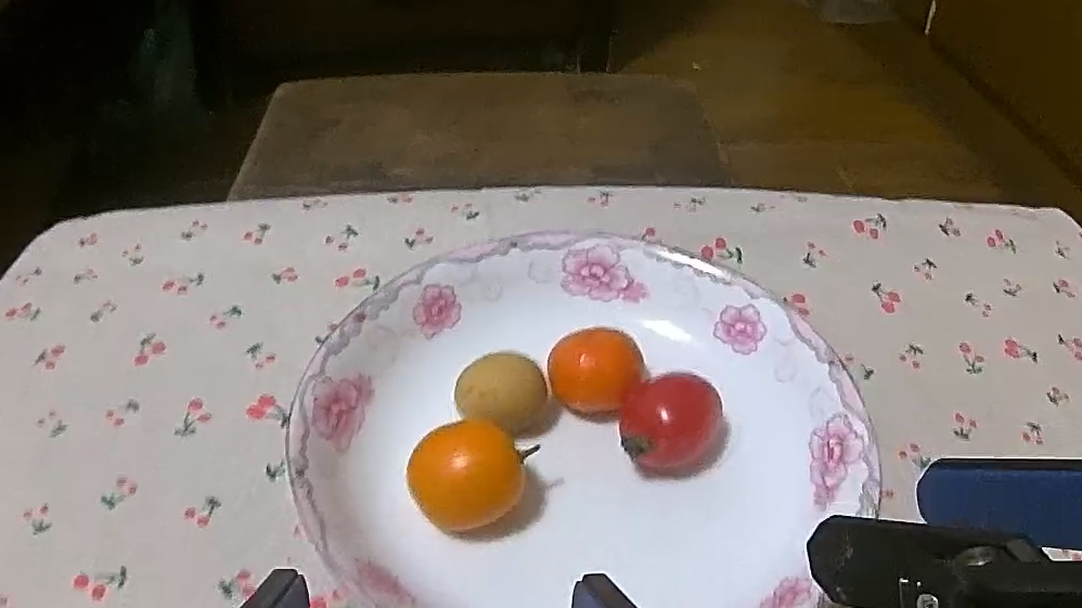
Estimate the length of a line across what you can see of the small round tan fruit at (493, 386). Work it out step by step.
True size ~ 3.1 cm
Edges: (460, 374), (547, 405)
Size in the image = sqrt((547 - 460)**2 + (405 - 374)**2) = 92 px
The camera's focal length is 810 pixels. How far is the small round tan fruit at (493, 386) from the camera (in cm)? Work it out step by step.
Depth = focal length * true size / size in the image = 810 * 3.1 / 92 = 27.3 cm
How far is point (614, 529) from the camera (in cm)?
25.6
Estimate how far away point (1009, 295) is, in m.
0.32
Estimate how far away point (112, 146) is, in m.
0.73
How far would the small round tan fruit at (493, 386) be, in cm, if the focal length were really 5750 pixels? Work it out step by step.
Depth = focal length * true size / size in the image = 5750 * 3.1 / 92 = 193.8 cm
